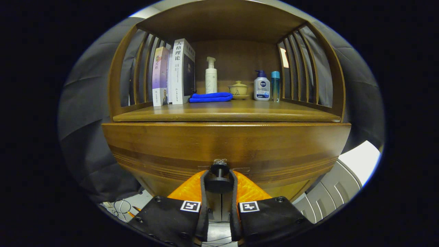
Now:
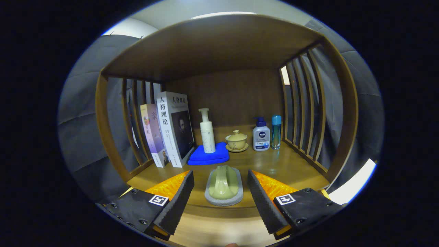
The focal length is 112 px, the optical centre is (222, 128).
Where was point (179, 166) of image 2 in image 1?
[180, 102]
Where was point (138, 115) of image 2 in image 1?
[149, 59]
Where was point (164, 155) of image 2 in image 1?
[165, 95]
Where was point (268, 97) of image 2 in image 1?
[267, 62]
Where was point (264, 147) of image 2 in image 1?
[265, 96]
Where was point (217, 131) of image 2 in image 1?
[219, 85]
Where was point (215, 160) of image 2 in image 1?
[218, 97]
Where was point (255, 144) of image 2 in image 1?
[256, 92]
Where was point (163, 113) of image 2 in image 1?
[177, 52]
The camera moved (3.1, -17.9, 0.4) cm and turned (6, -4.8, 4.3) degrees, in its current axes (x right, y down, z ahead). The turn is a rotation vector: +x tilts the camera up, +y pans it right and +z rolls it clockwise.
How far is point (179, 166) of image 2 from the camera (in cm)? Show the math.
In image 1: (180, 102)
Lens distortion: too large to triangulate
Depth by eye ≈ 31.3 cm
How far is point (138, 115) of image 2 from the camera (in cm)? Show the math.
In image 1: (149, 59)
Lens distortion: too large to triangulate
Depth by eye ≈ 29.4 cm
